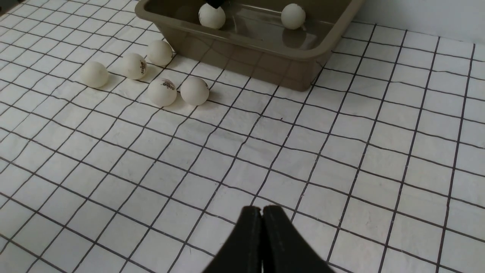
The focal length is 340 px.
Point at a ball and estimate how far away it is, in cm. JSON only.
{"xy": [194, 88], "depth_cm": 48.6}
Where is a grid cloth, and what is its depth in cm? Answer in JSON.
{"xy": [132, 176], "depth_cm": 44.4}
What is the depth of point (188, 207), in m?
0.406
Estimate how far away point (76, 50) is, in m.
0.647
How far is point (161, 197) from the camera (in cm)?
42.0
